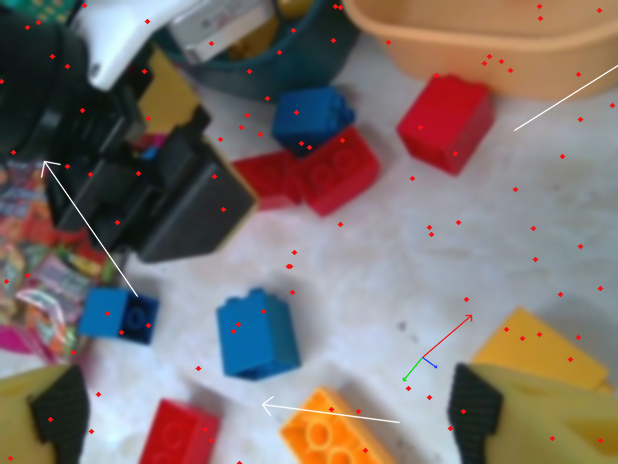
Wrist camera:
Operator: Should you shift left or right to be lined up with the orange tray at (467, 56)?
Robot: right
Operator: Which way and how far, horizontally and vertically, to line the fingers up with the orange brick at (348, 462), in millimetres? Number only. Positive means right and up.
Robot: (38, -134)
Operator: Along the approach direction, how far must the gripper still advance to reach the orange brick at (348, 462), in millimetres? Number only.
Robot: 83
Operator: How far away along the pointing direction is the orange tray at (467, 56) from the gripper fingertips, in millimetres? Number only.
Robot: 178
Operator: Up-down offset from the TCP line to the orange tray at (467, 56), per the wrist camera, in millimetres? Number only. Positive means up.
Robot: 34
